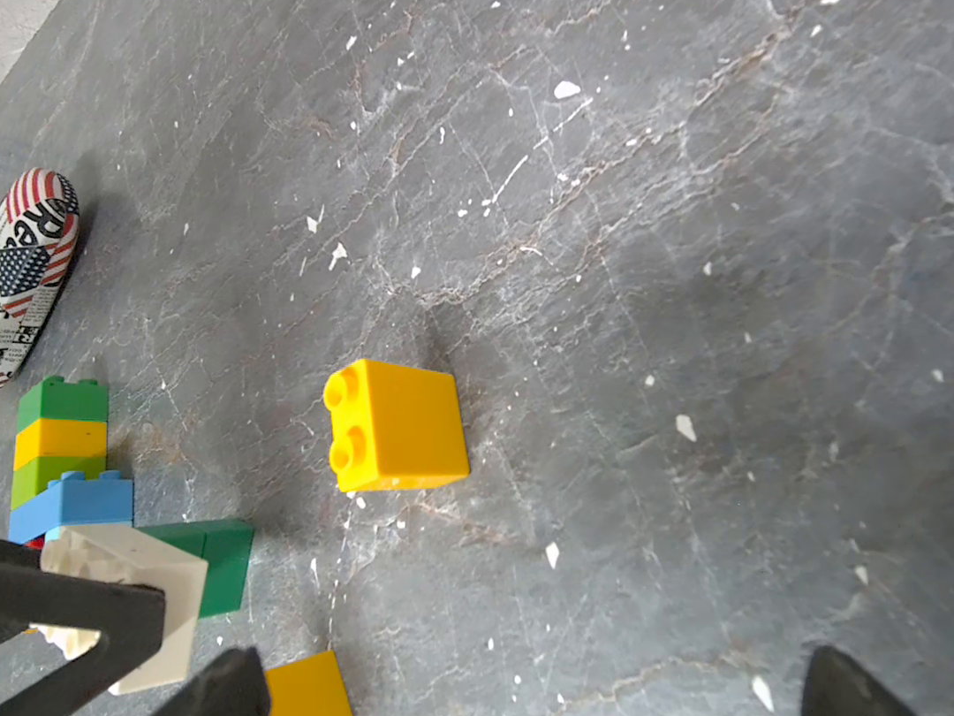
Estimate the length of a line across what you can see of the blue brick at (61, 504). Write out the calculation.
True size ~ 6.1 cm
Opposite edges: (11, 514), (132, 491)
Size in pixels = sqrt((132 - 11)**2 + (514 - 491)**2) = 123 px
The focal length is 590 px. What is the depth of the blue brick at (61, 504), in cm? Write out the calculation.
Depth = focal length * true size / size in pixels = 590 * 6.1 / 123 = 29.3 cm
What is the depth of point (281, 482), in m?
0.238
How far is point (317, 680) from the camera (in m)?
0.195
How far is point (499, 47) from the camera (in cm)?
20.9
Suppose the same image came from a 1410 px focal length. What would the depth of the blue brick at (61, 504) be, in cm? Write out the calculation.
Depth = focal length * true size / size in pixels = 1410 * 6.1 / 123 = 69.9 cm
